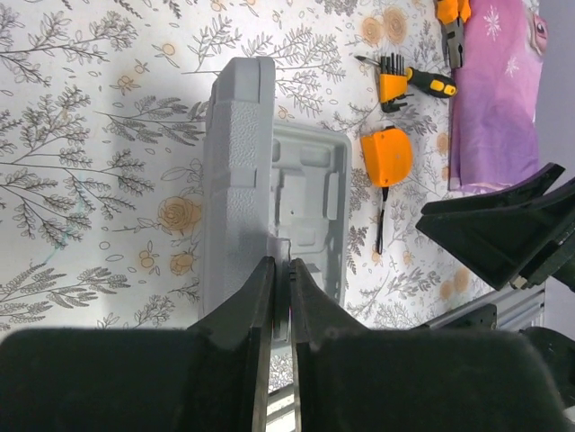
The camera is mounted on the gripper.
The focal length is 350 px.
So how far away from us is the spot at pixel (491, 152) in this picture (cm)? Digits only. -> 45.3
If I'm looking through this camera, how far away is the spot at pixel (227, 136) (cm)? Digits only. -> 15.5
Order the spot at pixel (157, 217) and the spot at pixel (310, 224) by distance to the camera: which is closest? -> spot at pixel (310, 224)
Give the 3D distance separating the spot at pixel (157, 217) and the spot at pixel (216, 320). Use cm. Digits only. -> 20.0
